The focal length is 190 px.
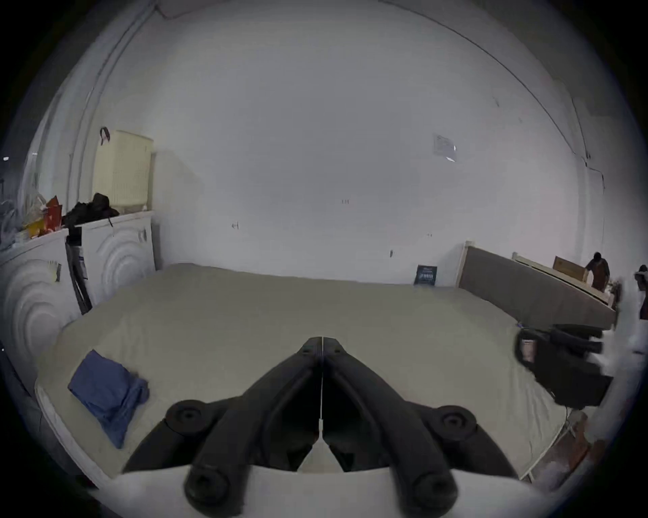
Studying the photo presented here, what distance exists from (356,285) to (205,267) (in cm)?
93.3

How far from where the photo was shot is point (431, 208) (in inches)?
43.65

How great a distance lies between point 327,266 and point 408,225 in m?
0.578

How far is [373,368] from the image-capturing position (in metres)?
0.458

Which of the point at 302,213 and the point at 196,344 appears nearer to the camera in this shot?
the point at 196,344

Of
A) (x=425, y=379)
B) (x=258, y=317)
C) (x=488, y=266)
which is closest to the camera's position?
(x=425, y=379)

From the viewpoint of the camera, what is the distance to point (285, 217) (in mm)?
1064

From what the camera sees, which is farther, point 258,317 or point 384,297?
point 384,297

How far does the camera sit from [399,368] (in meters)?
0.456

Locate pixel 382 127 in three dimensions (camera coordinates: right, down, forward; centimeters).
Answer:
(35.3, -81.3, 96.0)

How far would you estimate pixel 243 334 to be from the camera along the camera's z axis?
1.763 feet

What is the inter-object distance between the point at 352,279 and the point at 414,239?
19.10 inches

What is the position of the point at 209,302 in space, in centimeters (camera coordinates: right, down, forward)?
(-46.6, 17.3, 67.1)

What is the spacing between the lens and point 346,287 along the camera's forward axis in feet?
3.339

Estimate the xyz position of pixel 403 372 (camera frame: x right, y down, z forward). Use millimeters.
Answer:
(217, 311, 439)

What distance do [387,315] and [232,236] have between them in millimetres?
954

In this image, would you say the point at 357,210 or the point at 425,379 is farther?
the point at 357,210

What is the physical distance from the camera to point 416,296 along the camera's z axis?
3.149ft

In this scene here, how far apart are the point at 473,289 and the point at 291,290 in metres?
1.141

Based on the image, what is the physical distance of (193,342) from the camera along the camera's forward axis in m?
0.444

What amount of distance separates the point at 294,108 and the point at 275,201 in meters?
0.595

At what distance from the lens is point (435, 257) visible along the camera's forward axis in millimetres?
1196

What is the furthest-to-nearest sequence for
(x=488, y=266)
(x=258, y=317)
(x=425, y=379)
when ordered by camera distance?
(x=488, y=266) > (x=258, y=317) > (x=425, y=379)
